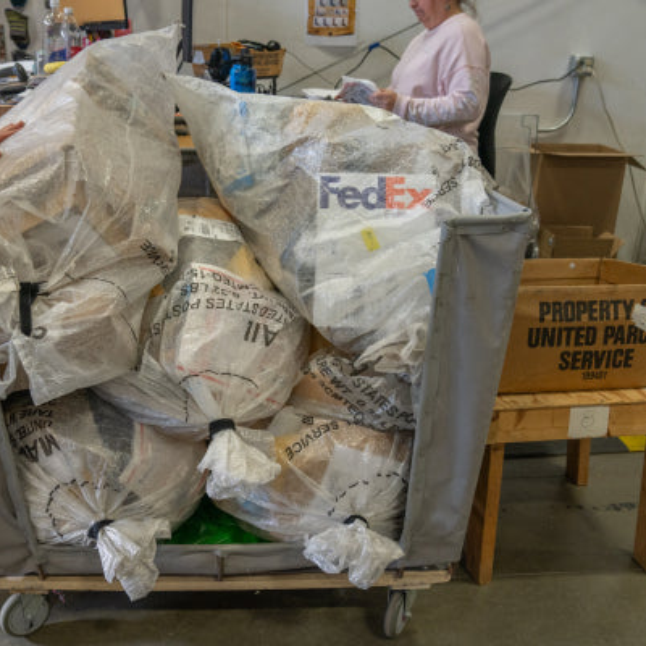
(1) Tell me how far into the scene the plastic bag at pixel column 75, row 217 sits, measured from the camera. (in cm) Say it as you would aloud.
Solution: one hundred sixty-six centimetres
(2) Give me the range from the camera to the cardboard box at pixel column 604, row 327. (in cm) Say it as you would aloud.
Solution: two hundred centimetres
